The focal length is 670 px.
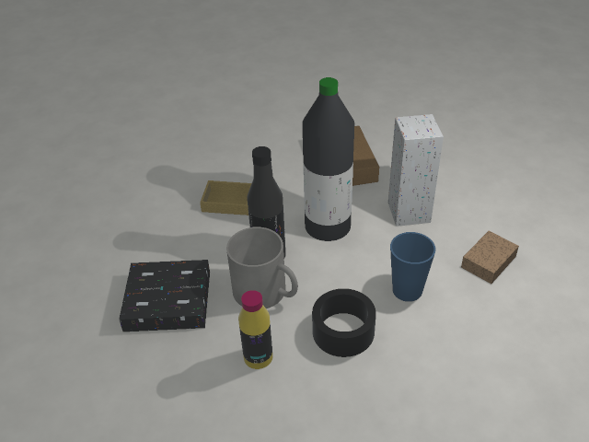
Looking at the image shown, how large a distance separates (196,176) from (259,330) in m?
0.51

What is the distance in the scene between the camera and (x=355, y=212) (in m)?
1.30

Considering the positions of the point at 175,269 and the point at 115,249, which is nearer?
the point at 175,269

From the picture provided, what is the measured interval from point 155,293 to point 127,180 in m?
0.36

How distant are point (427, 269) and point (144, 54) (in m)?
1.07

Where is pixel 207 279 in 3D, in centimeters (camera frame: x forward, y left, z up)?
(115.3, 14.9, -10.0)

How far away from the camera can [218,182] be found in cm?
133.9

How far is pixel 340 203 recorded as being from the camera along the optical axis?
1.18 meters

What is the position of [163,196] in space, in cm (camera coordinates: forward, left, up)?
(134.9, 26.2, 4.9)

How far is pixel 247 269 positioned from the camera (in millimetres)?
1059

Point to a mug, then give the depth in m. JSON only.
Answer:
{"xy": [260, 276], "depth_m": 1.070}

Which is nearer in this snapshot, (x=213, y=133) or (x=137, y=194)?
(x=137, y=194)

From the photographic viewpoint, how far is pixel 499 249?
3.837 feet

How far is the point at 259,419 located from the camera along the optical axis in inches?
38.26

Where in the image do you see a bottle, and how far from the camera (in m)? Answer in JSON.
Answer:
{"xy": [255, 331], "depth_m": 0.973}

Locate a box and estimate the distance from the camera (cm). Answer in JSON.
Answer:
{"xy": [166, 296], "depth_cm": 110.9}

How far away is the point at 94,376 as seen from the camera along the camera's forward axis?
103.8 cm

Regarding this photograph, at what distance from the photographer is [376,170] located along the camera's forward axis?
1342 millimetres

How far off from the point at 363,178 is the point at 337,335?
16.85 inches

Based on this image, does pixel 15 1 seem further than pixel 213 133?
Yes
